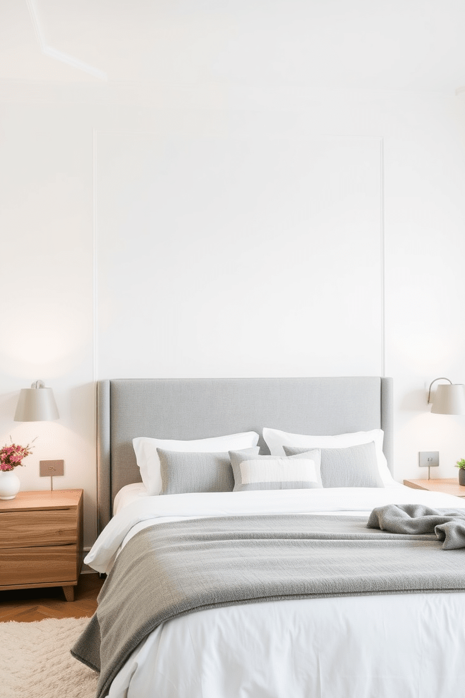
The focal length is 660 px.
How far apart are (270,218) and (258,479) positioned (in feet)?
5.47

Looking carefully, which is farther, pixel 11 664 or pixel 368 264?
pixel 368 264

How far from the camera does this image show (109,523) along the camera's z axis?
325cm

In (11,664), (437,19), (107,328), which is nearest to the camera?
(11,664)

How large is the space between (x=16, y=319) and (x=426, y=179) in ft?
8.93

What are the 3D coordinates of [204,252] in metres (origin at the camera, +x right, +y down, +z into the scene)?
(-0.17, -0.59, 4.09)

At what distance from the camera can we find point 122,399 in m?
3.84

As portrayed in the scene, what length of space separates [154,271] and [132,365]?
58 centimetres

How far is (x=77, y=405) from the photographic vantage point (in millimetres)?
3912

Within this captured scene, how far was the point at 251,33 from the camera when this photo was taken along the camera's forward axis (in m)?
3.46

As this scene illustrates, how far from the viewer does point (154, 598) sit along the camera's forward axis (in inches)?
79.2

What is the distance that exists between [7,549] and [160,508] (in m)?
0.99

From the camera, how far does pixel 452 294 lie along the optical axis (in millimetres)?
4334

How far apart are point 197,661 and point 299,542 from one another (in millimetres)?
700

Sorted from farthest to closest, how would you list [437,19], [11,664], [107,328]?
1. [107,328]
2. [437,19]
3. [11,664]

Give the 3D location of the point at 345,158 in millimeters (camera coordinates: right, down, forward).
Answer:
(719, -1214, 4254)

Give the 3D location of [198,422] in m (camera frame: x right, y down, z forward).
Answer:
(-0.20, 0.44, 3.92)

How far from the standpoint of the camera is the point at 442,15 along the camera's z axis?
10.8 ft

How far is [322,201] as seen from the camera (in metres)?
4.23

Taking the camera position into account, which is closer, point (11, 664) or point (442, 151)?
point (11, 664)

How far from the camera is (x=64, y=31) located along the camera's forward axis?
3.38m

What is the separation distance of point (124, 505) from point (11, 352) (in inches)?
46.3

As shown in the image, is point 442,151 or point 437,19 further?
point 442,151
